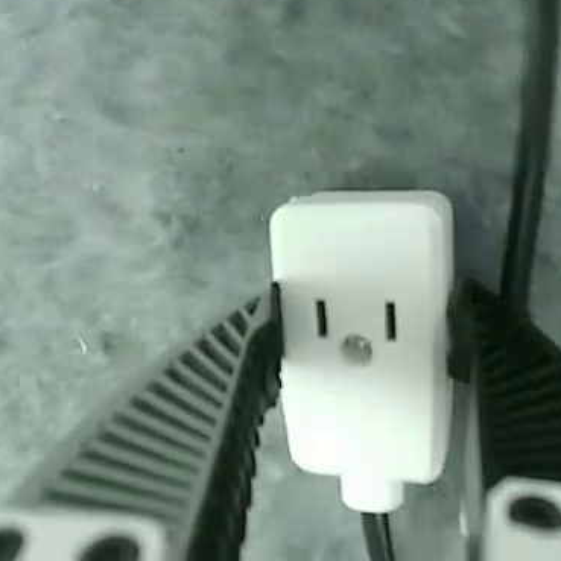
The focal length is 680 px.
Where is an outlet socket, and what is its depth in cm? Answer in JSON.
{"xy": [362, 320], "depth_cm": 11.1}
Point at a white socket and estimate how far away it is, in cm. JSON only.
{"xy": [362, 272], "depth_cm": 10.9}
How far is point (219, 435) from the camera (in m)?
0.088
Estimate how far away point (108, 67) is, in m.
0.135
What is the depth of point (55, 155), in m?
0.138
